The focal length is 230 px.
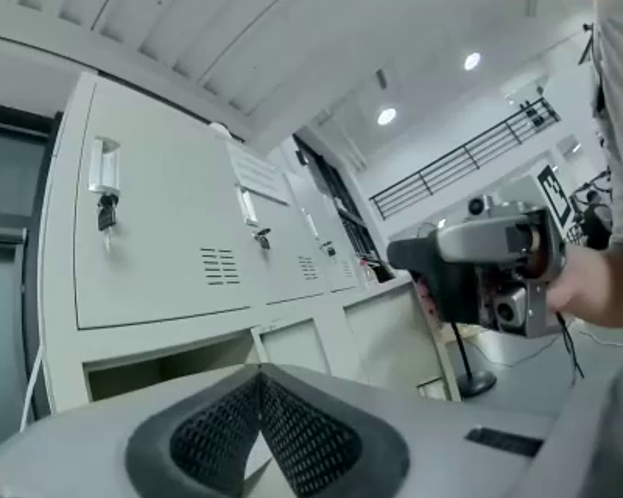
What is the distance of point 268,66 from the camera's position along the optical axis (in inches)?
52.88

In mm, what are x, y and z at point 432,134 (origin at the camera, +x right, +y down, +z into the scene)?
(3423, -3089, 6070)

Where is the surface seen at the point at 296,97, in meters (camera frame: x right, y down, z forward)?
(-0.061, -1.037, 1.458)

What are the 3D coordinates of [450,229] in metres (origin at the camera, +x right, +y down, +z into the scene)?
(0.098, -0.013, 0.161)

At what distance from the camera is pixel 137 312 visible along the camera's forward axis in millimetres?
202

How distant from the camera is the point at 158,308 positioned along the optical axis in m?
0.225

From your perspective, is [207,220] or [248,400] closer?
[248,400]

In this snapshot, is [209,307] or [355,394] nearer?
[355,394]

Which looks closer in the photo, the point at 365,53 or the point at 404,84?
the point at 365,53

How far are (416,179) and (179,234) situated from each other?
7.043 meters

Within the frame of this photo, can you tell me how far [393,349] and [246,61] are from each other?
1711 mm

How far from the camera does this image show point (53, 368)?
10.8cm

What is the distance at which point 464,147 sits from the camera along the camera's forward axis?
578.8 cm

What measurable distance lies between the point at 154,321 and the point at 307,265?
1.363 feet

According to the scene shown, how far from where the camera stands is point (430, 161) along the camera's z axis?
615.2cm

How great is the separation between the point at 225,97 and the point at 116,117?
4.840 feet

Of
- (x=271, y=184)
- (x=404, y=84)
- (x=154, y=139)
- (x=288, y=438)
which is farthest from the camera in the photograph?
(x=404, y=84)

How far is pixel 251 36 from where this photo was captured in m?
1.104

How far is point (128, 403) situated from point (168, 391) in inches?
0.62

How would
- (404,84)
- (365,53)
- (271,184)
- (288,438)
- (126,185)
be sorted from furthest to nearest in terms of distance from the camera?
(404,84)
(365,53)
(271,184)
(126,185)
(288,438)

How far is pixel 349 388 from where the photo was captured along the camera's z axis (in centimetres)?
8.7

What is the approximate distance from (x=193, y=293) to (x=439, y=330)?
334 millimetres

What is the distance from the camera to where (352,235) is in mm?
4468
